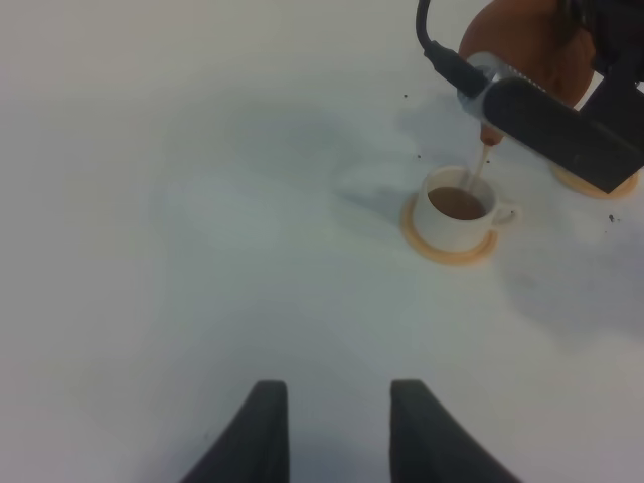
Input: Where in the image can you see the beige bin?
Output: not in the image
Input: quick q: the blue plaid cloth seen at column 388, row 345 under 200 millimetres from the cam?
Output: no blue plaid cloth in this image
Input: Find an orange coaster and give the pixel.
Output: column 450, row 257
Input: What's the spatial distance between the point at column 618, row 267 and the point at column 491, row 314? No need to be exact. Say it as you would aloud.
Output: one hundred twelve millimetres
